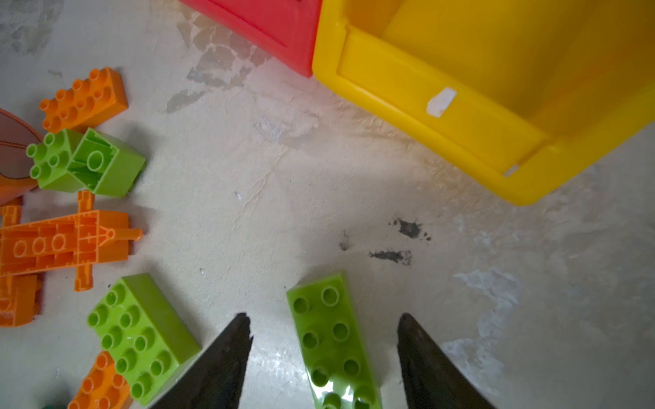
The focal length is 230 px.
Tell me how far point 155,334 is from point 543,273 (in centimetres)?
21.9

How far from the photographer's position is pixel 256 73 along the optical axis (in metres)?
0.165

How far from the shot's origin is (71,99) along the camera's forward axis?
18.0 centimetres

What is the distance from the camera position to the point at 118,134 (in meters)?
0.180

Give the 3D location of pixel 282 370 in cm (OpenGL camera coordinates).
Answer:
(-2.5, -9.4, -13.8)

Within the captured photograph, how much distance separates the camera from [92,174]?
159 mm

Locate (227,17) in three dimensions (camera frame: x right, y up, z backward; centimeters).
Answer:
(-5.7, 10.2, -13.6)

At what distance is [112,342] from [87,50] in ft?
0.730

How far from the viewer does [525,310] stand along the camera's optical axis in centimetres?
12.0

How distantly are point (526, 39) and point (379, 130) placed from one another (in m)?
0.092

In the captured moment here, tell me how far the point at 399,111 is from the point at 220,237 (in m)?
0.131

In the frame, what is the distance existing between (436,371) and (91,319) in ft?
0.626

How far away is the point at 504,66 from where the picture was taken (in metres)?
0.130

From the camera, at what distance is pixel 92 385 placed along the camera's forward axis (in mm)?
144

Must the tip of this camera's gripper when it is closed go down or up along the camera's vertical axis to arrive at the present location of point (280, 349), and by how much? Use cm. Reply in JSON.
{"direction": "down", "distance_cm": 3.3}

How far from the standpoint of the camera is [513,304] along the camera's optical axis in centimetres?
12.1

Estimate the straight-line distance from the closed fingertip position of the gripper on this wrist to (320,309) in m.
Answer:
0.026

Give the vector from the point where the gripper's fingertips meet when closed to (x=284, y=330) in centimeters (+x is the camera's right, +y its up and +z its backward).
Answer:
(-2.3, -2.3, -4.6)

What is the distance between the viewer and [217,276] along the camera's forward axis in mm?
151

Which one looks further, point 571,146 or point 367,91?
point 367,91

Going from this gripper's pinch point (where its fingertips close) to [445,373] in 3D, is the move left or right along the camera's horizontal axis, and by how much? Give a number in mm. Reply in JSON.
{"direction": "right", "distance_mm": 35}

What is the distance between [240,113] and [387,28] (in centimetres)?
10.9

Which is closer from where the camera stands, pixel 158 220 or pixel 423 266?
pixel 423 266

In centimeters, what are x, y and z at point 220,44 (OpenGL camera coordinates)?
(-7.8, 11.1, -17.4)

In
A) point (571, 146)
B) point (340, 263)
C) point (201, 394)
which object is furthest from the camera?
point (340, 263)

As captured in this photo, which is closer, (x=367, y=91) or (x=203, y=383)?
(x=203, y=383)

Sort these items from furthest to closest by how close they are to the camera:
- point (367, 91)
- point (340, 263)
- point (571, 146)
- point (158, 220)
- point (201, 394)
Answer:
1. point (158, 220)
2. point (340, 263)
3. point (367, 91)
4. point (571, 146)
5. point (201, 394)
